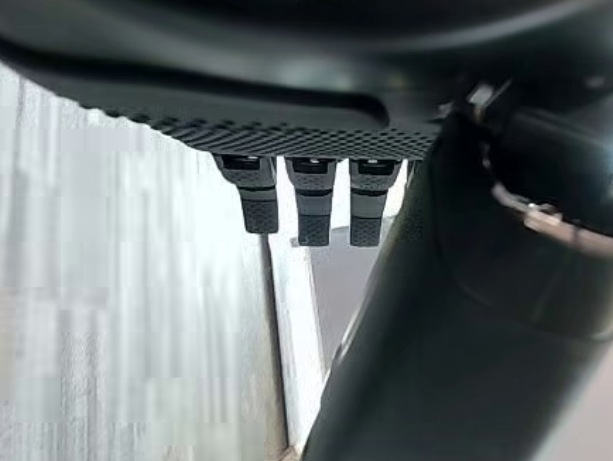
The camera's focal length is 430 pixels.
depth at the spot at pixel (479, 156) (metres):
0.09
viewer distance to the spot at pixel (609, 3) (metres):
0.08
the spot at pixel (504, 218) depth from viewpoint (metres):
0.09
